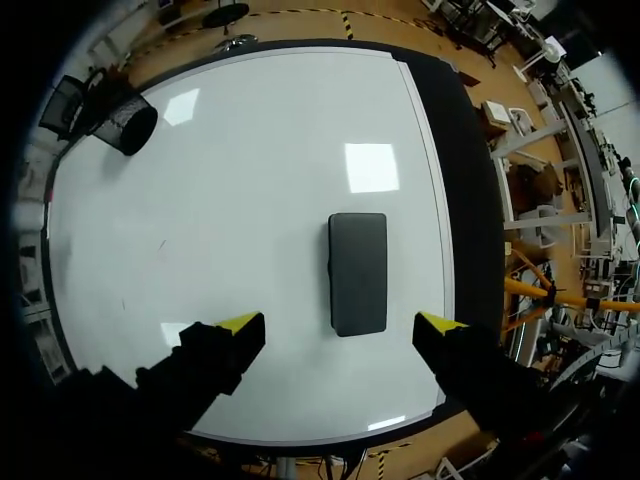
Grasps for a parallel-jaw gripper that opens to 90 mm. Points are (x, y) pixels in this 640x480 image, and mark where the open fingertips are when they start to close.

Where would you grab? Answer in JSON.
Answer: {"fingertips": [[310, 273], [392, 270]]}

